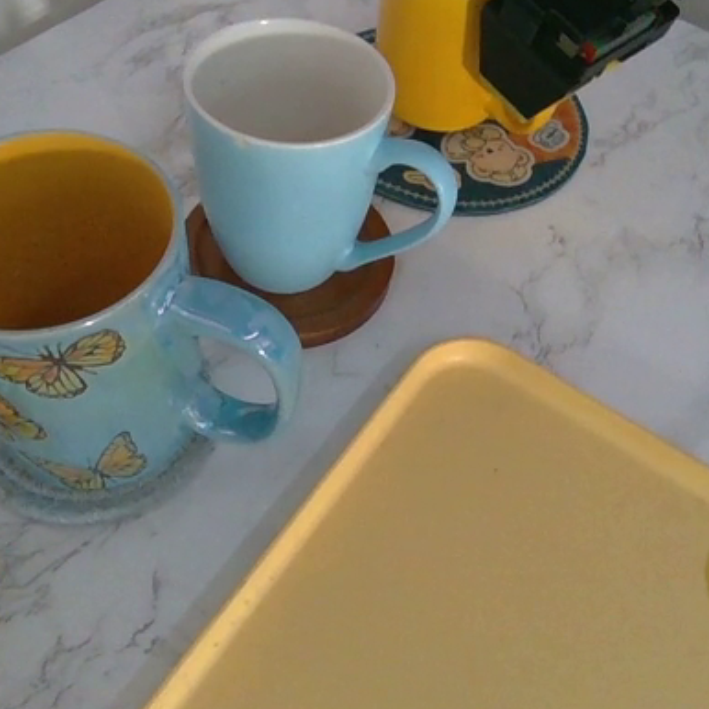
Would sliding the light blue cup @ <291, 157> leftward in the image start closing the horizontal gap to the butterfly mug?
Answer:
Yes
Copying the photo's arrangement of the yellow cup @ <432, 17> and the light blue cup @ <291, 157> onto a shelf, which side would the yellow cup @ <432, 17> occupy, left or right?
Answer:
Right
Hit the butterfly mug sideways toward the farthest side edge of the frame. Which way is that, left or right?
Answer:
Right
